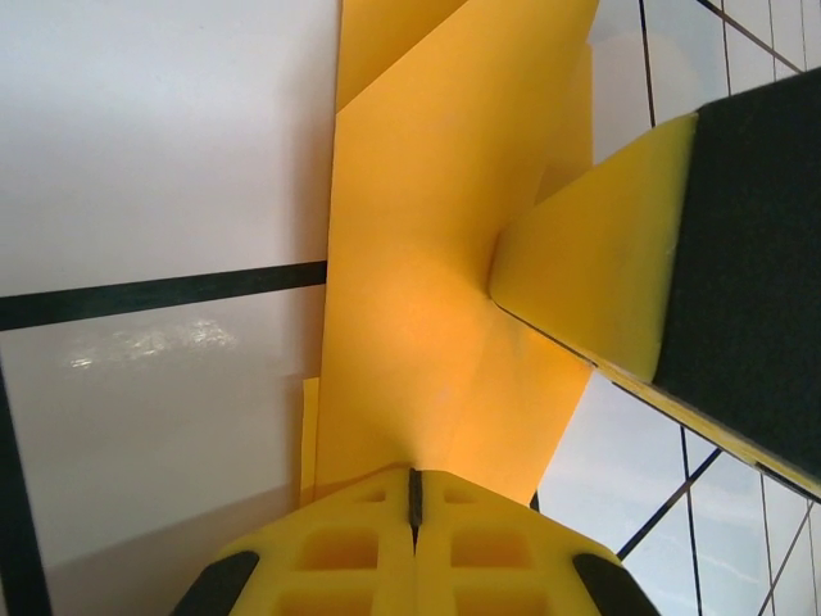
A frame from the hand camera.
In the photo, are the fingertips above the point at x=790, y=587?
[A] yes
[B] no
A

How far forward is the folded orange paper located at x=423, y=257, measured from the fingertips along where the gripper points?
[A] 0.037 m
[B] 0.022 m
B

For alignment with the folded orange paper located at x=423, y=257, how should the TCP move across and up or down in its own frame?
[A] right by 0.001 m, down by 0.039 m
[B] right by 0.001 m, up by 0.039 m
B

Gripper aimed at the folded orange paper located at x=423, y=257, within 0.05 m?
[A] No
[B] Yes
B

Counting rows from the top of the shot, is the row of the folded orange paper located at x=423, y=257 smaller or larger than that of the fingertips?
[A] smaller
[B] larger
A

